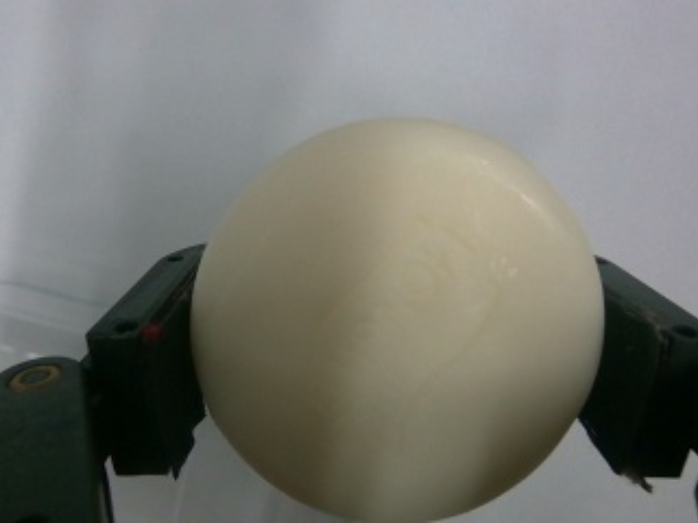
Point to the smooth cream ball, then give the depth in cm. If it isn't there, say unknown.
x=398, y=327, 6.8 centimetres
